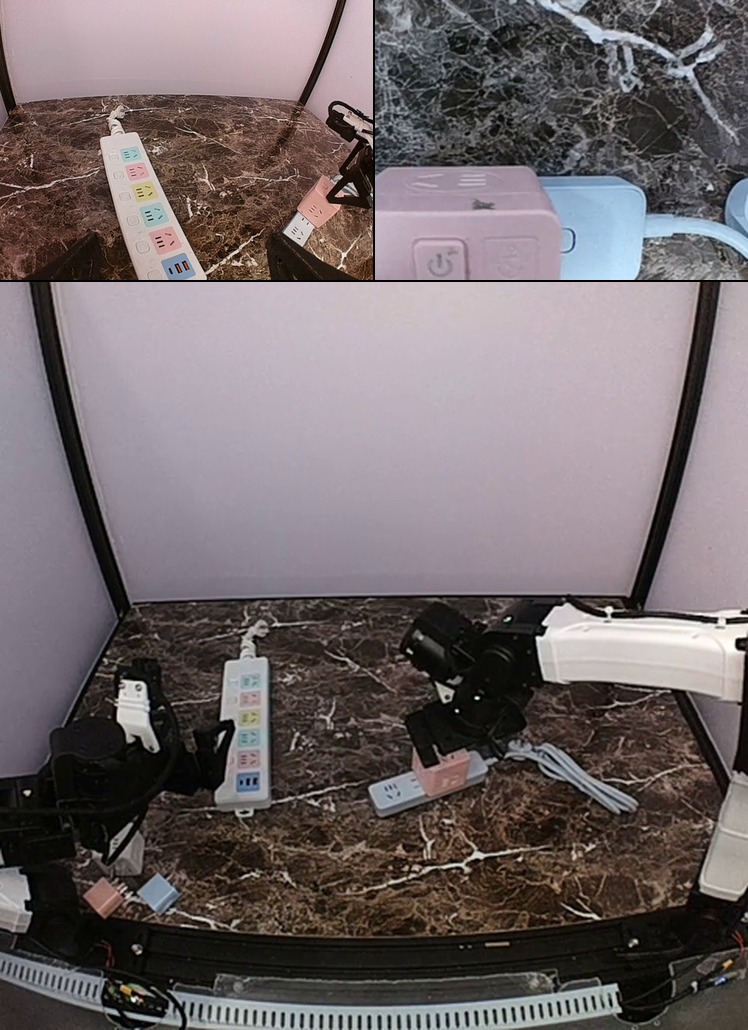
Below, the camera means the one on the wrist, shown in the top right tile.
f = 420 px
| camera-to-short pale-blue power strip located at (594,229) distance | 16.3 cm |
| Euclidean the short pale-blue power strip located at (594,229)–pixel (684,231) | 4.5 cm |
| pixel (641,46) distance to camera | 18.5 cm |
